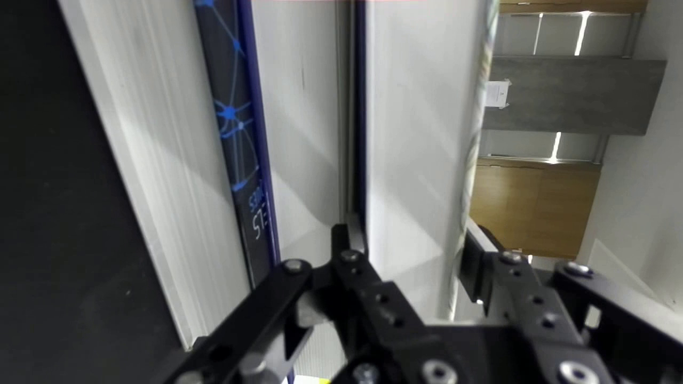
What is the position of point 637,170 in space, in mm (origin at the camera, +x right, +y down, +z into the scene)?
(2474, -169, 3002)

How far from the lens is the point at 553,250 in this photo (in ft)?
12.858

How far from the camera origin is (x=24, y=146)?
105 mm

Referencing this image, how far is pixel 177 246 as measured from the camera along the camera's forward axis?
0.532 ft

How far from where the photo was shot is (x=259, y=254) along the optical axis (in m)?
0.159

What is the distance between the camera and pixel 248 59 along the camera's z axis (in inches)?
5.27

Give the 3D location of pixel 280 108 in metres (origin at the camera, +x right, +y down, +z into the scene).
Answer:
(-0.022, -0.033, 0.146)

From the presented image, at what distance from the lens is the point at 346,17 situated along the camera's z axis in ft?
0.441

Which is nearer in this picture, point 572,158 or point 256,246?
point 256,246

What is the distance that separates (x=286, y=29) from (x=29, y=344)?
0.131 m

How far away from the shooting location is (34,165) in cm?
10.8

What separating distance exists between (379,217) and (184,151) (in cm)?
7.8

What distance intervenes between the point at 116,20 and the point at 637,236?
3.732 m

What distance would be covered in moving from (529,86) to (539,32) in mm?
923

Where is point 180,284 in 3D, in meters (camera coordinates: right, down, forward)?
(-0.073, 0.044, 0.172)

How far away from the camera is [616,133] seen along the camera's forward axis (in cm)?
307.1

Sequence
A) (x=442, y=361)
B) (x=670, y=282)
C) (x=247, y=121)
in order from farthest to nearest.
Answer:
(x=670, y=282)
(x=247, y=121)
(x=442, y=361)

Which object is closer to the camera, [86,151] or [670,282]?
[86,151]

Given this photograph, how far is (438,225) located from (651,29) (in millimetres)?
4122

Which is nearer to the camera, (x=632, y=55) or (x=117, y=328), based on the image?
(x=117, y=328)

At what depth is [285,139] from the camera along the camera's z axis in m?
0.151

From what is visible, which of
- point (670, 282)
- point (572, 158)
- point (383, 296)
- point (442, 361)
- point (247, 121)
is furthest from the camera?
point (572, 158)

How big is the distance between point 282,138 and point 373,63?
0.051 meters
